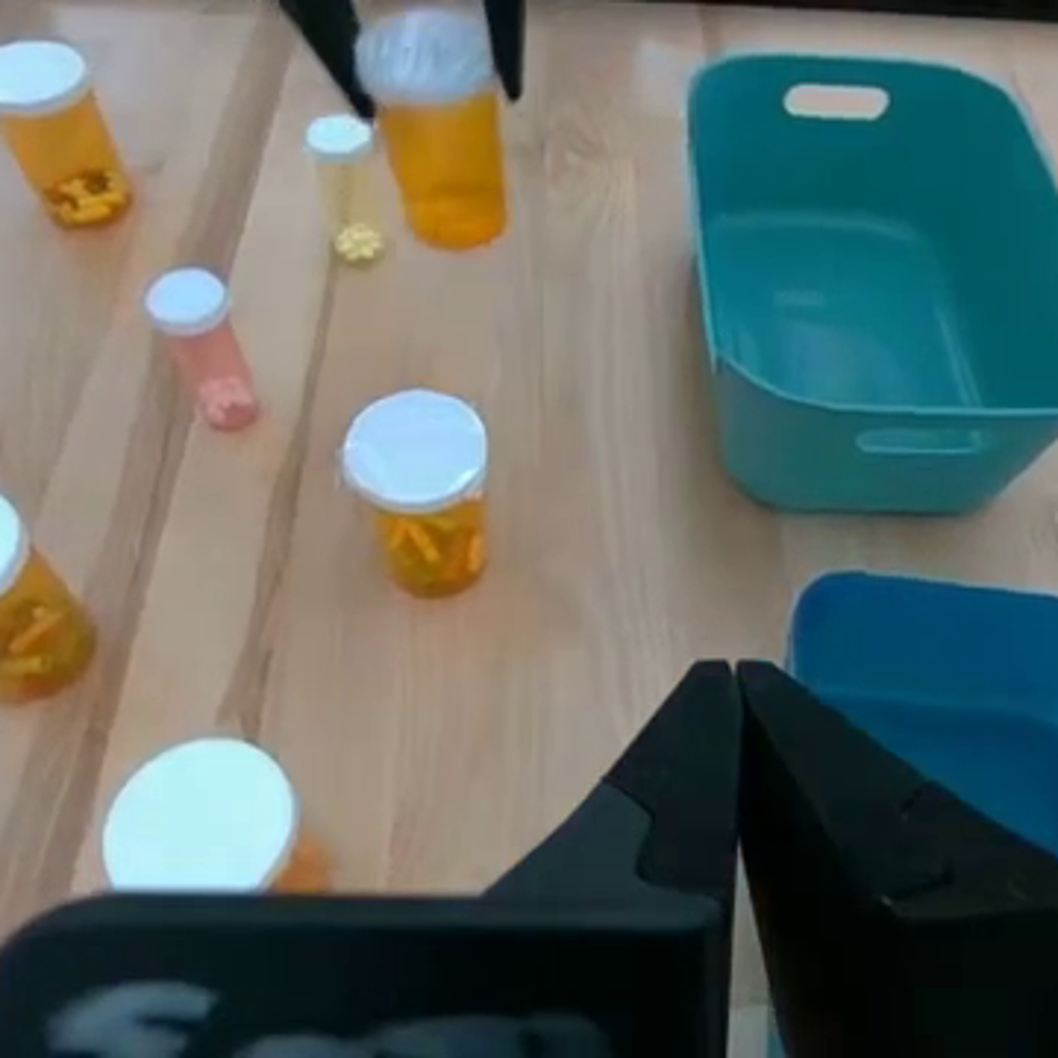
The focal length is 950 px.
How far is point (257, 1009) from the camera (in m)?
0.04
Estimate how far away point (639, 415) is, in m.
0.40
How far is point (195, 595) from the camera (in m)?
0.34
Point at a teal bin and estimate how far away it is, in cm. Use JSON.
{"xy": [909, 324], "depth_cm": 43.6}
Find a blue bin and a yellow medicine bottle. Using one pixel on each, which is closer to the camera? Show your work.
Blue bin: at (1038, 695), depth: about 32.4 cm
Yellow medicine bottle: at (27, 77), depth: about 38.9 cm
Comparison: 32.4 < 38.9
Closer to the camera: blue bin
